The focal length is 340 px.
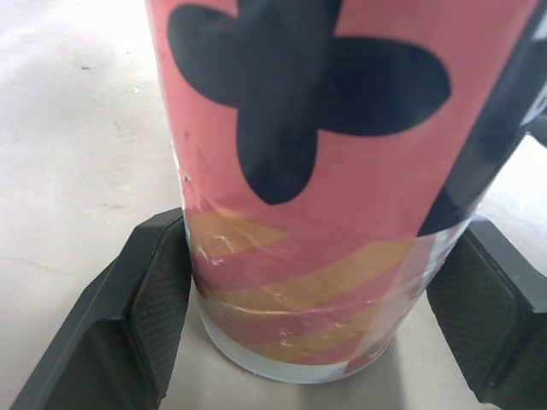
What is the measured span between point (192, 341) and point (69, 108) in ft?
0.449

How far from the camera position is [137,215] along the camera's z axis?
0.116m

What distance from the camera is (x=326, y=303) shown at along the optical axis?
2.42 inches

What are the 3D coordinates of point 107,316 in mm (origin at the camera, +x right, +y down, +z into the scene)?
(-28, 19, 55)

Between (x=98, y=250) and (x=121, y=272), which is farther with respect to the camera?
(x=98, y=250)

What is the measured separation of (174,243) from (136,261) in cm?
1.2

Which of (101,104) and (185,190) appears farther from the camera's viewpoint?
(101,104)

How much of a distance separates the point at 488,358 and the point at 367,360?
0.027 m

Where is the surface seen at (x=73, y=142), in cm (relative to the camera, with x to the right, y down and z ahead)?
(-8.7, -2.7, 14.3)

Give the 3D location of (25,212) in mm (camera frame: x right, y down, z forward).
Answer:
(-85, 3, 113)

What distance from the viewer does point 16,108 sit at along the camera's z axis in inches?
6.26

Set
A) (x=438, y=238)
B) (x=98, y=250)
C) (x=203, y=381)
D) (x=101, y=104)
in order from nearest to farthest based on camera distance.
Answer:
1. (x=438, y=238)
2. (x=203, y=381)
3. (x=98, y=250)
4. (x=101, y=104)

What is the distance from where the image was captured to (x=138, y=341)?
5.8 centimetres

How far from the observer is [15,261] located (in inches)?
3.90

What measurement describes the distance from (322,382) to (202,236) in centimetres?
4.8

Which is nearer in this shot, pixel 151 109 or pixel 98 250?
pixel 98 250

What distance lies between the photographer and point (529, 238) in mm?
123

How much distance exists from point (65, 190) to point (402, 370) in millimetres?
125

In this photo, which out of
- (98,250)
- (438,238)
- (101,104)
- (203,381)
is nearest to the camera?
(438,238)

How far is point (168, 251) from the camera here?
7.1 centimetres

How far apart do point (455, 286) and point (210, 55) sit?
0.067 metres

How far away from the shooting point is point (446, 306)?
0.257 ft

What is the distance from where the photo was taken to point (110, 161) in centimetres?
13.6
